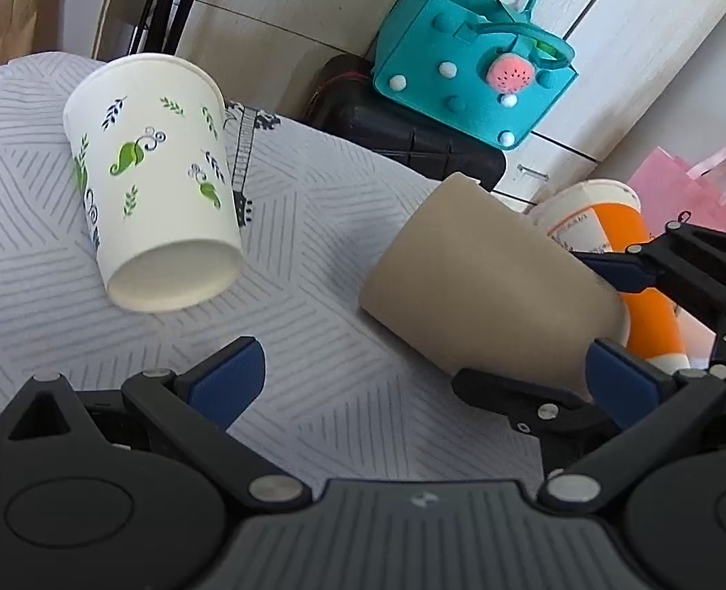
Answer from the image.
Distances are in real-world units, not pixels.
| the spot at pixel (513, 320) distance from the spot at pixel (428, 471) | 7.1 cm. |
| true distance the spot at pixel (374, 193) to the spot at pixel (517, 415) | 16.5 cm. |
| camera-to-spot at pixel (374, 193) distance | 29.2 cm. |
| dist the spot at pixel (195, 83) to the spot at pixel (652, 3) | 102.9 cm. |
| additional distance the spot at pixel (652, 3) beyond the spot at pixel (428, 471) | 58.8 cm. |
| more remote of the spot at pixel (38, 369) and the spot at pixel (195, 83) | The spot at pixel (195, 83). |
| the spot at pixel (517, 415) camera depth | 17.2 cm. |
